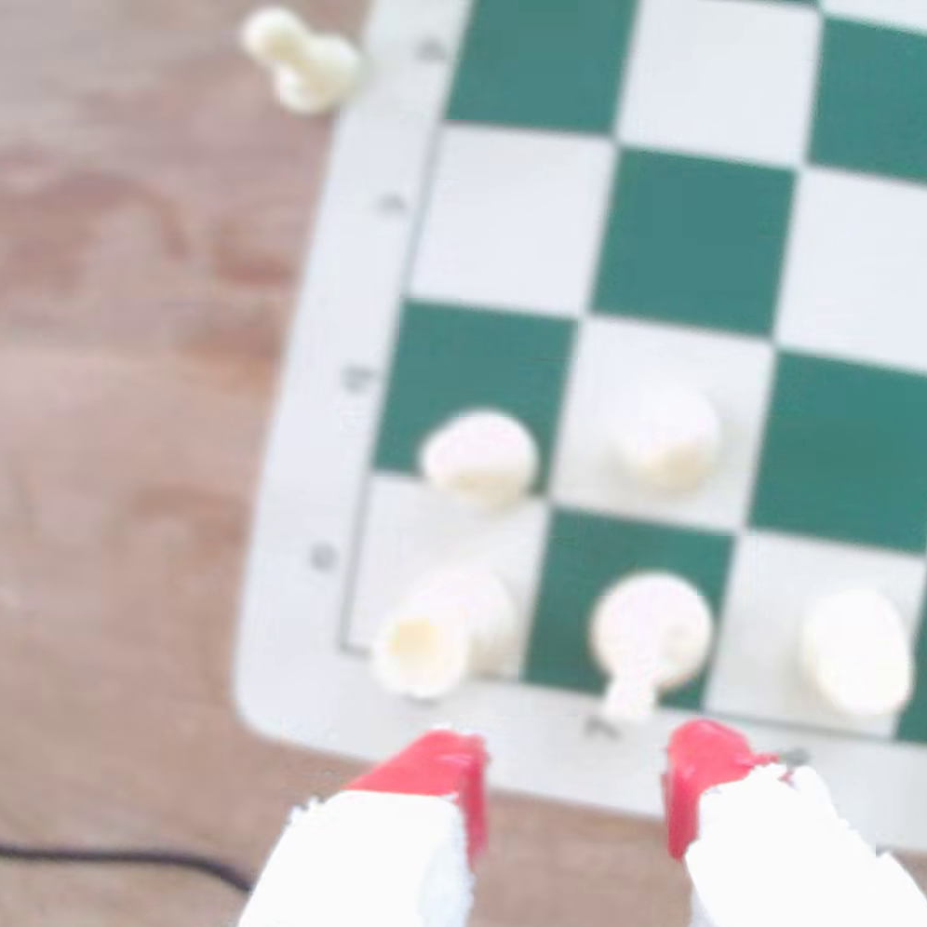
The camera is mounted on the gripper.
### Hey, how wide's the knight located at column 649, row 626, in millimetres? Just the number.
22

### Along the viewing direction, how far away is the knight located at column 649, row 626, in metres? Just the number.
0.211

